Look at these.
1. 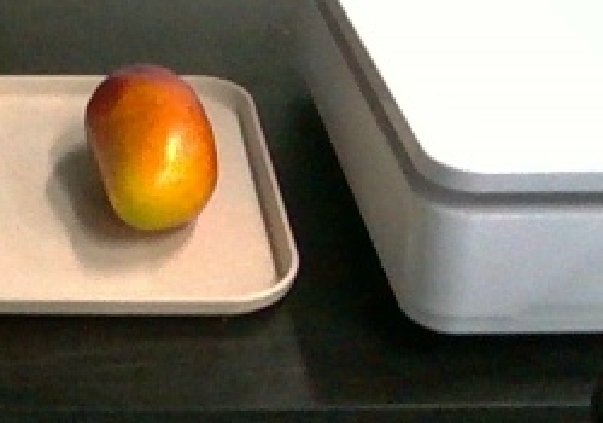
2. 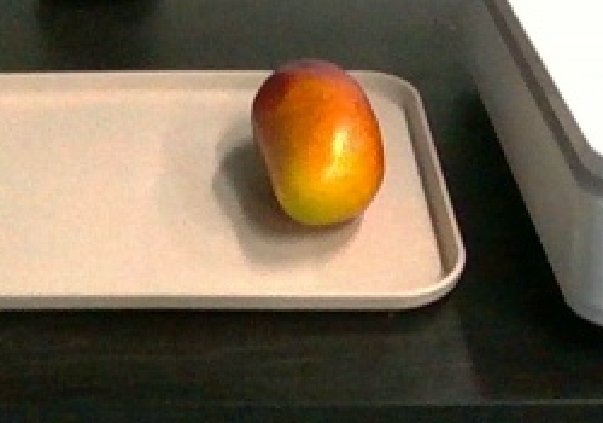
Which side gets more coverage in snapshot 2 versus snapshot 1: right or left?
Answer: left
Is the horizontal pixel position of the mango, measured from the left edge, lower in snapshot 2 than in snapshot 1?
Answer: no
